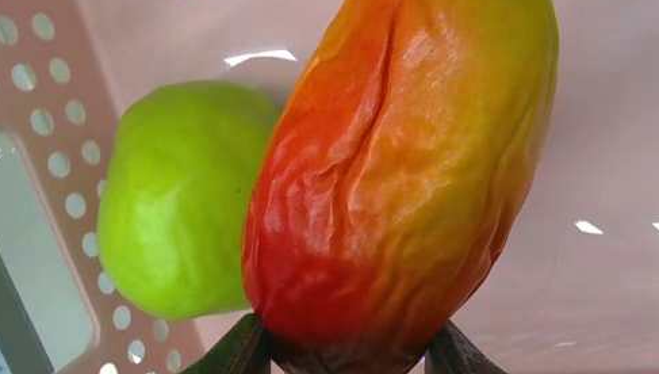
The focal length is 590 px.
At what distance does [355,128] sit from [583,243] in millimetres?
123

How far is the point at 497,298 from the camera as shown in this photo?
20.7 centimetres

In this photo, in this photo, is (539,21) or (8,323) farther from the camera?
(8,323)

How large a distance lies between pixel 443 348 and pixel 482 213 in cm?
3.0

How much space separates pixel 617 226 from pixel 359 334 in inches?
4.60

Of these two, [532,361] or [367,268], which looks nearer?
[367,268]

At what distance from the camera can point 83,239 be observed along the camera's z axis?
20.7cm

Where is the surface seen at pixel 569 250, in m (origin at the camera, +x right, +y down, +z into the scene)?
(0.081, 0.021, 0.194)

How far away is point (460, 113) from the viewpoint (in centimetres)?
9.7

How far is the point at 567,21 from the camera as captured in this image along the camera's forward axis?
0.572ft

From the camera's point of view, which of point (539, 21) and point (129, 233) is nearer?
point (539, 21)

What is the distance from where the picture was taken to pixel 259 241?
117 millimetres

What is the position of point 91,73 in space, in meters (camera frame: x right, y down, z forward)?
(-0.086, -0.040, 0.220)

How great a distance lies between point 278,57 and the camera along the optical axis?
0.673 ft

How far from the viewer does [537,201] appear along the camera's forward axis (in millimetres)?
193

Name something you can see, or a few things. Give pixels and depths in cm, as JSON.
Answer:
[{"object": "red-orange fruit", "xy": [398, 142], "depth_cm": 10.1}, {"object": "green pear", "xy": [173, 203], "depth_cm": 15.8}]

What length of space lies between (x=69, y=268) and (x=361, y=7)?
0.147 meters

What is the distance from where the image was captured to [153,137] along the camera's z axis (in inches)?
6.68
